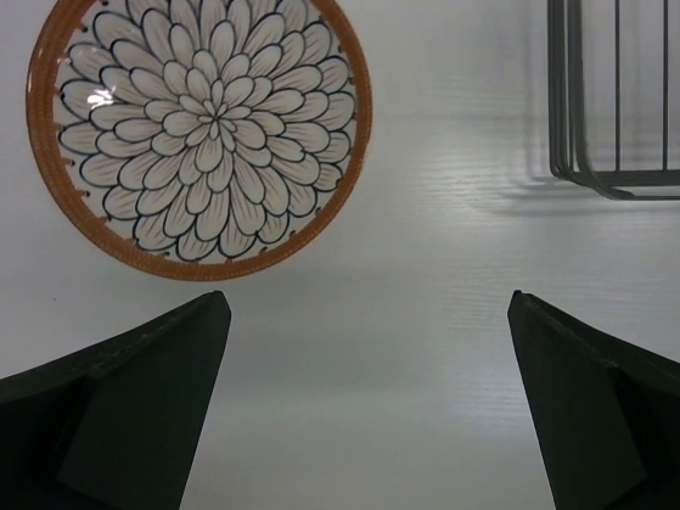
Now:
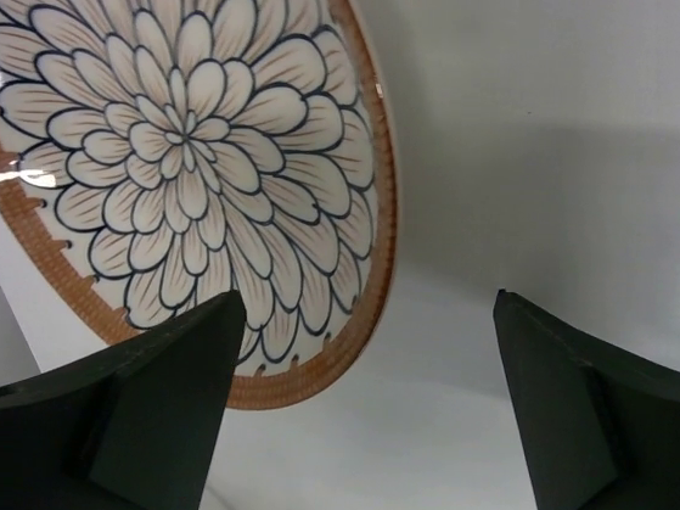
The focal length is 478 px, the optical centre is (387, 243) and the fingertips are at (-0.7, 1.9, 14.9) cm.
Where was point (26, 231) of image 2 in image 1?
[55, 179]
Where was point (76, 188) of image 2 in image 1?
[99, 156]
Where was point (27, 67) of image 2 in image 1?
[94, 73]
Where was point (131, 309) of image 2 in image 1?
[140, 239]
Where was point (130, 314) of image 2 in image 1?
[139, 242]
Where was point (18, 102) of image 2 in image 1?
[77, 93]
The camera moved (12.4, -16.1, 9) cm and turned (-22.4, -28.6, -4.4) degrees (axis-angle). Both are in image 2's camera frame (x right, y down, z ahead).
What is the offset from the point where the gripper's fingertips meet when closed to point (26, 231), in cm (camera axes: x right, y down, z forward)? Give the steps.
In image 1: (55, 179)
Lens distortion: small
With the camera's turn undone = (55, 179) rotated by (22.4, 28.6, 4.4) degrees = (328, -19)
Shift in x = 328 - 26 = 302 px
Pixels from centre = 328 - 387 = -59 px
Depth = (focal length * move right - pixels from centre * move ahead) / shift = (478 * 12.4 - (-59) * 9) / 302 = (5927.2 - (-531)) / 302 = 6458.2 / 302 = 21.4 cm
Right of the camera: about -16.4 cm
Down from the camera: about -0.5 cm
From the fingertips = (right, down, depth) - fingertips = (-16.4, -0.5, 21.4) - (-0.7, 1.9, 14.9) = (-15.7, -2.4, 6.5) cm
Between the fingers? no
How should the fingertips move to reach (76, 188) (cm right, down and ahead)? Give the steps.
In image 1: (99, 156)
Lens distortion: small
With the camera's turn undone = (99, 156) rotated by (22.4, 28.6, 4.4) degrees = (362, -48)
Shift in x = 362 - 76 = 286 px
Pixels from centre = 362 - 387 = -25 px
Depth = (focal length * move right - pixels from centre * move ahead) / shift = (478 * 12.4 - (-25) * 9) / 286 = (5927.2 - (-225)) / 286 = 6152.2 / 286 = 21.5 cm
Right of the camera: about -14.2 cm
Down from the camera: about -2.5 cm
From the fingertips = (right, down, depth) - fingertips = (-14.2, -2.5, 21.5) - (-0.7, 1.9, 14.9) = (-13.5, -4.4, 6.6) cm
Between the fingers? no
